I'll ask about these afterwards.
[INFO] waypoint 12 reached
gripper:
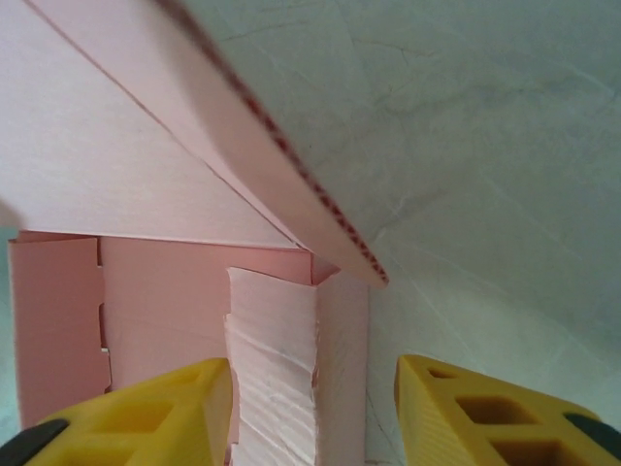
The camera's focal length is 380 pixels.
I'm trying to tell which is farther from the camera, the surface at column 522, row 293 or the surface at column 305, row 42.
the surface at column 305, row 42

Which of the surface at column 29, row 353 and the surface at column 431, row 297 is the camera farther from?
the surface at column 29, row 353

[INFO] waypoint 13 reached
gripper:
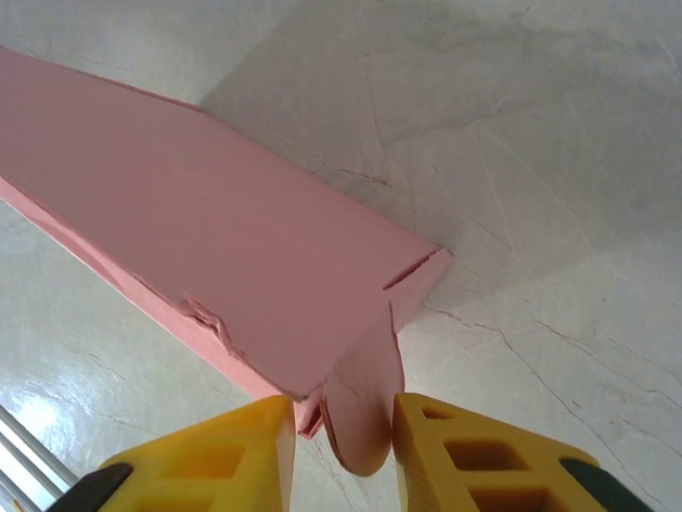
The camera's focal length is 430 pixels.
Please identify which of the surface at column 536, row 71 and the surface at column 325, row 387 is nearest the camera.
the surface at column 325, row 387

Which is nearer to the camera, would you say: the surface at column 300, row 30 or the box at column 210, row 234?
the box at column 210, row 234

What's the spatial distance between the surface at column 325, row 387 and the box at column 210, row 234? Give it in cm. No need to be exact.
about 4 cm

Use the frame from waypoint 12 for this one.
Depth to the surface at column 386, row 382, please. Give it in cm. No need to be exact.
about 13 cm

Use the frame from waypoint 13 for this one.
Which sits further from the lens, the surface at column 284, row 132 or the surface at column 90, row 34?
the surface at column 90, row 34

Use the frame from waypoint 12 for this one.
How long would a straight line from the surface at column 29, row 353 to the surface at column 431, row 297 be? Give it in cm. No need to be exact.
about 17 cm

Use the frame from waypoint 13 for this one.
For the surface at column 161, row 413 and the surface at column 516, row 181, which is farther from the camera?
the surface at column 161, row 413

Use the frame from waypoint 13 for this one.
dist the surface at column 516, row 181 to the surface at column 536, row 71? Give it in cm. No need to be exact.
about 4 cm

